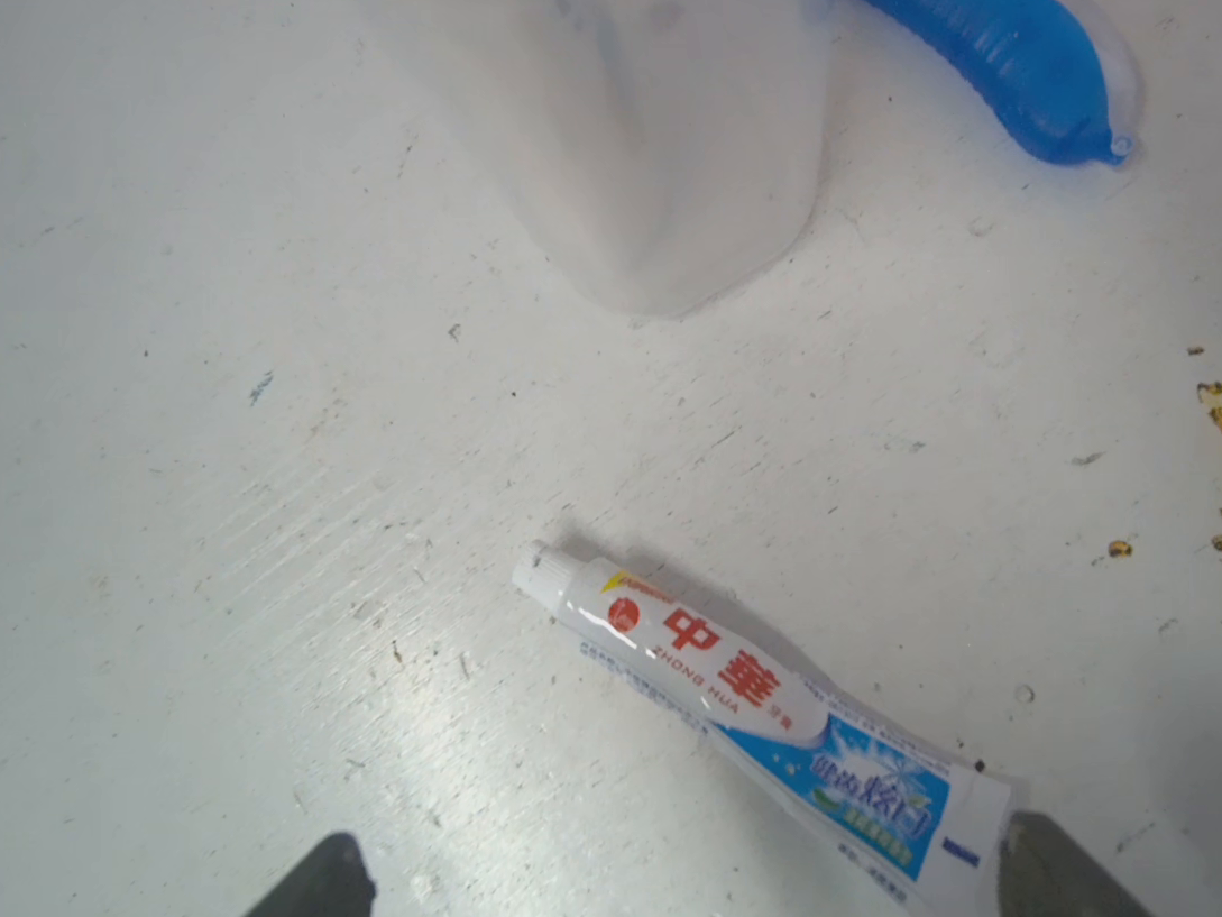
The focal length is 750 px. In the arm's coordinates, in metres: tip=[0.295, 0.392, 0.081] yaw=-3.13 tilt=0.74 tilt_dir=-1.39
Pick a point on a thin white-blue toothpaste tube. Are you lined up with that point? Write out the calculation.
Thin white-blue toothpaste tube: pixel (911, 814)
Going straight down, the gripper lands at: (691, 787)
Error right in the image: about 0.042 m
Error up in the image: about -0.001 m
Image right, in the arm's axes = (cos(yaw), sin(yaw)) = (cos(-3.13), sin(-3.13)) = (-1.000, -0.012)
Image up, in the arm's axes = (-sin(yaw), cos(yaw)) = (0.012, -1.000)
Move = error right * image right + error up * image up = 0.042 * (-1.000, -0.012) + (-0.001) * (0.012, -1.000) = (-0.042, 0.000) m
New position = tip + move = (0.295, 0.392) + (-0.042, 0.000) = (0.253, 0.392) m
Distance to move = sqrt((-0.042)^2 + 0.000^2) = 0.042 m
Lined up (within 0.02 m)? 0.042 >= 0.02, so no
